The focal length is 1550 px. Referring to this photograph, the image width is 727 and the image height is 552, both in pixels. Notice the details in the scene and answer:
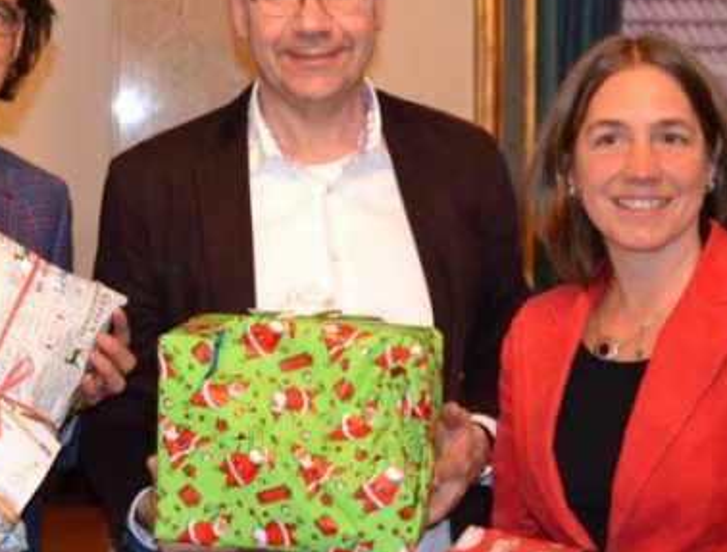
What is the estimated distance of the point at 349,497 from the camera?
165cm

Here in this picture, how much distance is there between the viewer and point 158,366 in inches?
73.0

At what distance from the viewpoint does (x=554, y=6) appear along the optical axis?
13.1 ft

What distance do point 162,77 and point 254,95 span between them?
186cm

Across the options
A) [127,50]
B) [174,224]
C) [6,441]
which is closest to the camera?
[6,441]

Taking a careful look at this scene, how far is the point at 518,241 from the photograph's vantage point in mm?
2101

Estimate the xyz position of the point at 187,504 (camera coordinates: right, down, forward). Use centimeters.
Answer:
(-19, 25, 167)

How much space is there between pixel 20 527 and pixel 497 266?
72cm

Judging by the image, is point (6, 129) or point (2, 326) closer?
point (2, 326)

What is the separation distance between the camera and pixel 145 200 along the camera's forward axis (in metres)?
1.95

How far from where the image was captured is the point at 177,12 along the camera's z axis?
384 cm

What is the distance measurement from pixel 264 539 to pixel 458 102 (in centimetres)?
256

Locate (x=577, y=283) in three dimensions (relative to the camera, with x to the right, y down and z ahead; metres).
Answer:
(0.26, 0.01, 1.92)

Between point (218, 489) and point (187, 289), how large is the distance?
0.33 meters

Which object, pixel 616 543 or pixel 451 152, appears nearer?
pixel 616 543

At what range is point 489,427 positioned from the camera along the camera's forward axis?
1949mm

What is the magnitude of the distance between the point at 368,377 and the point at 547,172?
429mm

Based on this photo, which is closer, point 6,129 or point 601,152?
point 601,152

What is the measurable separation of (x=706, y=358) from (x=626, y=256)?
0.19 meters

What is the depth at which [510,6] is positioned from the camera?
4030 mm

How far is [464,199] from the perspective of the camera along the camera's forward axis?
6.63ft

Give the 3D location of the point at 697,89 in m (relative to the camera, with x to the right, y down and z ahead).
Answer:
(0.38, -0.21, 1.78)

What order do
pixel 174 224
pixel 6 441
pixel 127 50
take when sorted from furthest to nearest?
pixel 127 50 → pixel 174 224 → pixel 6 441
